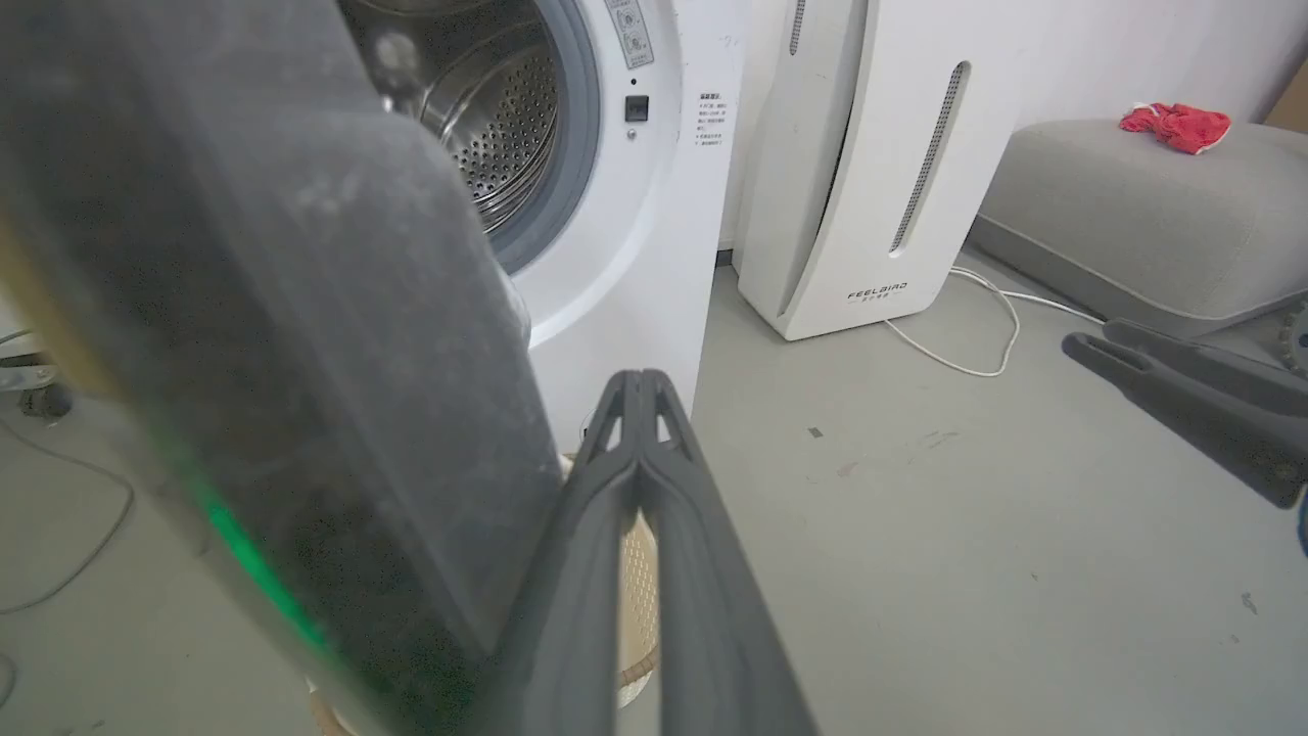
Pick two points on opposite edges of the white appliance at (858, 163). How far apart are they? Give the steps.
Real size ≈ 41.6 cm
Edge pixels: (756, 145), (986, 186)
Size in pixels = √((986 - 756)² + (186 - 145)²) = 234 px
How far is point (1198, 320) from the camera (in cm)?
91.5
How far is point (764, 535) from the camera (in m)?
0.66
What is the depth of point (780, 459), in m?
0.76
